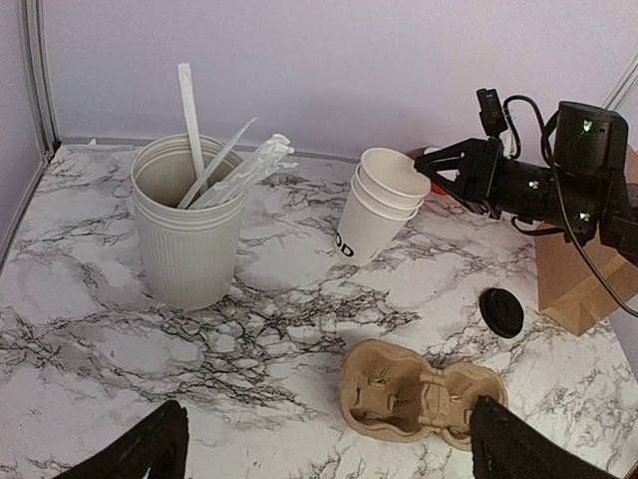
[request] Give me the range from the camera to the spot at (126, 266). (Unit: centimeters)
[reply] About 35.0 cm
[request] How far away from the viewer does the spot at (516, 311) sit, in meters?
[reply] About 0.479 m
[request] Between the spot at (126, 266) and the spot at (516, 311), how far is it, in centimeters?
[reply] About 56.7 cm
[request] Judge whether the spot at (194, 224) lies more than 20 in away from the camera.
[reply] No
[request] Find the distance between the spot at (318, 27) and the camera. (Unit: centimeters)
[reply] About 43.8 cm
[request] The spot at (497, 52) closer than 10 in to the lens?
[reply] No
